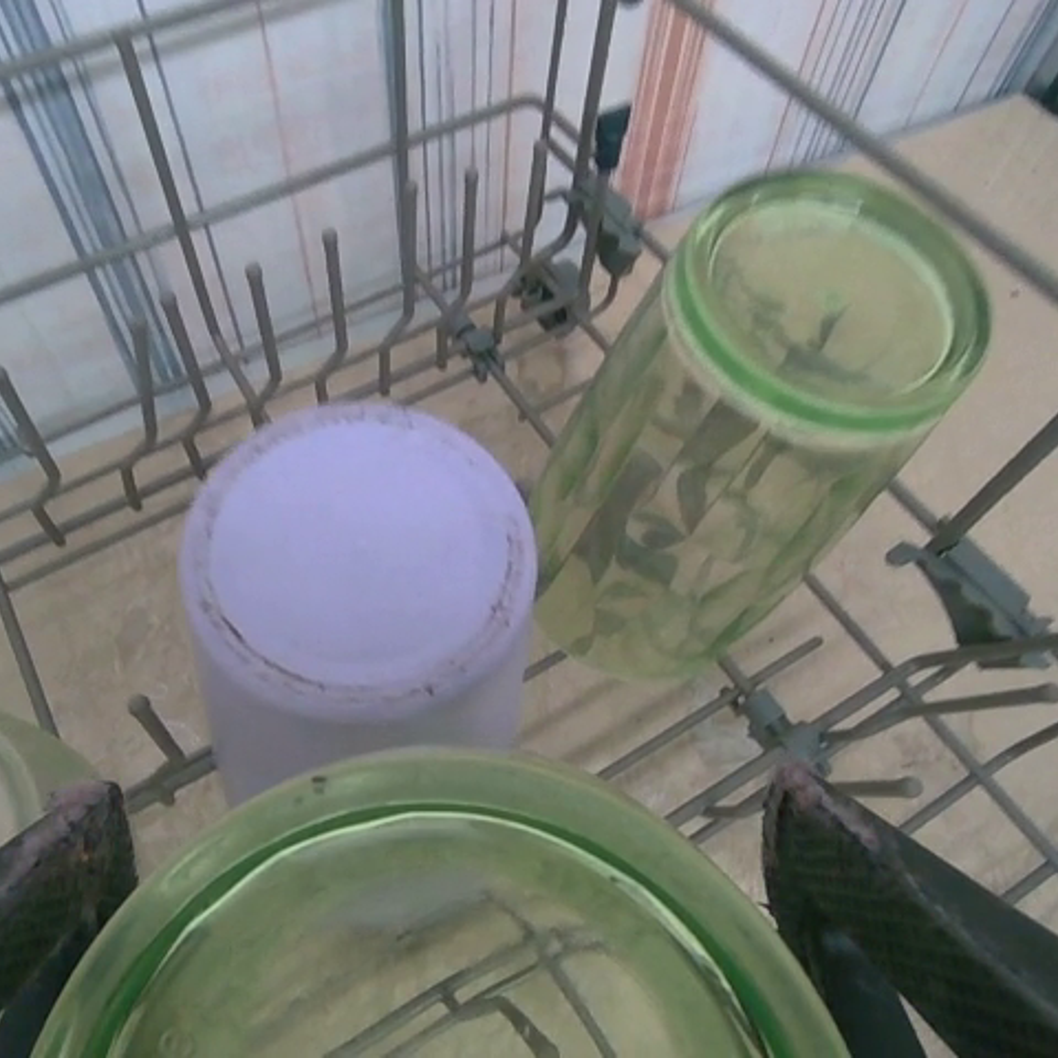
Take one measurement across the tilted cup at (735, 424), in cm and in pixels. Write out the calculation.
Real span ~ 6.4 cm
Edges: (622, 333), (855, 522)
Apparent span = sqrt((855 - 622)**2 + (522 - 333)**2) = 300 px
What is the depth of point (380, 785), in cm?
8.8
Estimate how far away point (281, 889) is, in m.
0.084
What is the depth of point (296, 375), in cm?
38.3
